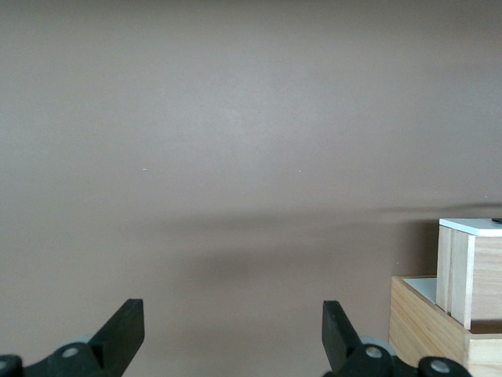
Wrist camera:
Looking at the wrist feed, should the fingers be moved up or down to point at the box at (427, 326)?
down
The box at (427, 326): still ahead of the fingertips after they advance 0.5 m in the direction they face?
no
What lateral offset separates the box at (427, 326) from the gripper's fingertips? Roughly is fine.
right: 0.28 m
lateral offset of the drawer at (471, 267) from the gripper fingers? Roughly is fine.
right: 0.29 m
How far must you still advance to be level with the drawer at (471, 267)? Roughly is fine.
0.22 m
